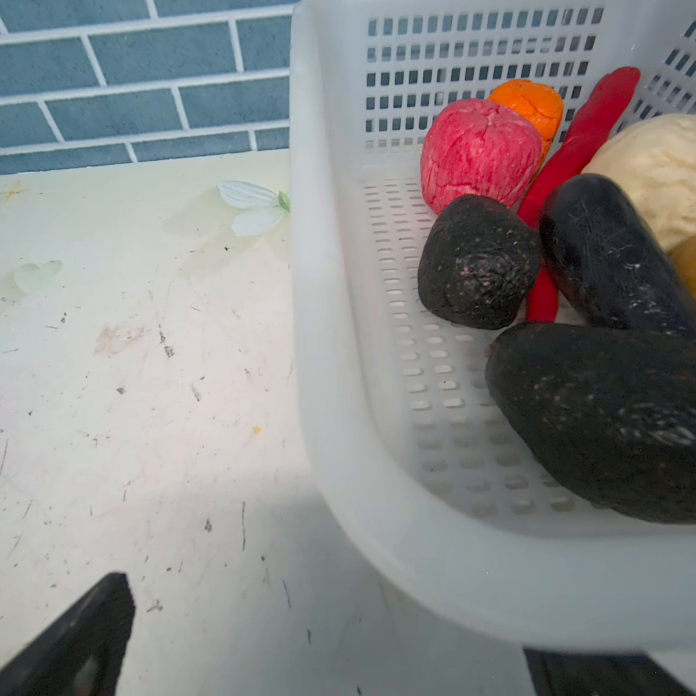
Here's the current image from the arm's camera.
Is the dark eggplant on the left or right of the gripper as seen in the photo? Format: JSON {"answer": "right"}
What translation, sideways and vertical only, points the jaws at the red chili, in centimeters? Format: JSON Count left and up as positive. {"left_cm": -19.5, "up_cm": 10.4}
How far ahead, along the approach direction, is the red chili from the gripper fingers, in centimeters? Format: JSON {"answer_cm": 24.8}
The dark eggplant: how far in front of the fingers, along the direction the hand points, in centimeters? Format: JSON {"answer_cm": 11.5}
